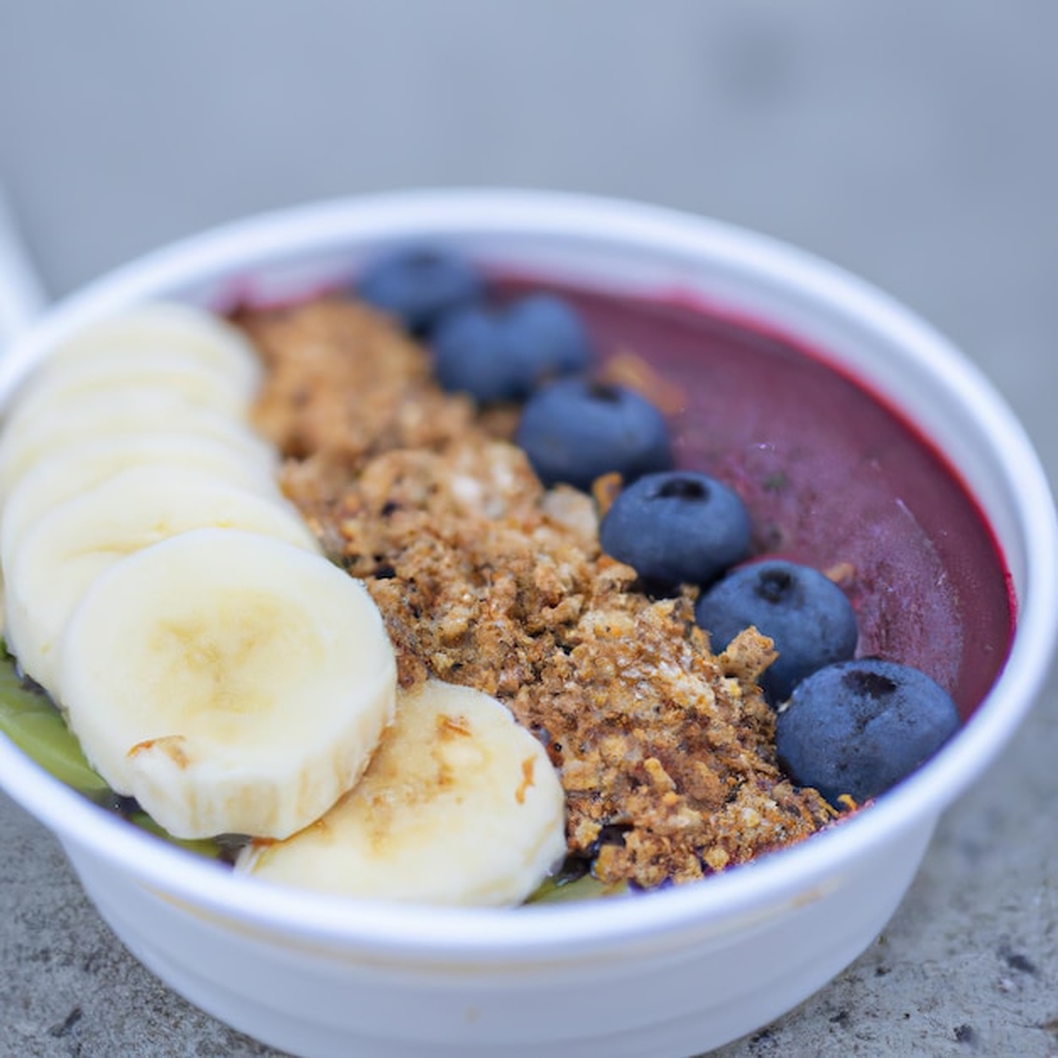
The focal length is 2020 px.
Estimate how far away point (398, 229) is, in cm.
25.3
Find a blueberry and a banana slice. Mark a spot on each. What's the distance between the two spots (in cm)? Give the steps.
Blueberry: at (862, 727), depth ≈ 18.2 cm
Banana slice: at (229, 681), depth ≈ 17.8 cm
Difference across the image ≈ 5.7 cm
Depth difference = 18.2 - 17.8 = 0.4 cm
Straight-line distance = √(difference across the image² + depth difference²) = √(5.7² + 0.4²) = 5.7 cm
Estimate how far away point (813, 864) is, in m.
0.163
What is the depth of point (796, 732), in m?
0.186
